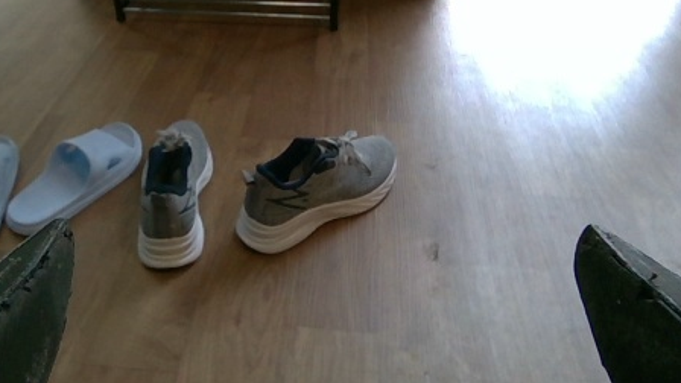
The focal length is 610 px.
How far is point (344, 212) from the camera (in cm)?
80.7
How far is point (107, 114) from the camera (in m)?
1.067
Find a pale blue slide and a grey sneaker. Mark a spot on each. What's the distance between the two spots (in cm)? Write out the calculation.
Pale blue slide: at (95, 161), depth: about 85.3 cm
Grey sneaker: at (327, 180), depth: about 78.5 cm
Gap across the image: about 32.2 cm
Depth gap = 85.3 - 78.5 = 6.8 cm
Total distance = sqrt(gap across the image^2 + depth gap^2) = sqrt(32.2^2 + 6.8^2) = 32.9 cm
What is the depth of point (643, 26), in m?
1.330
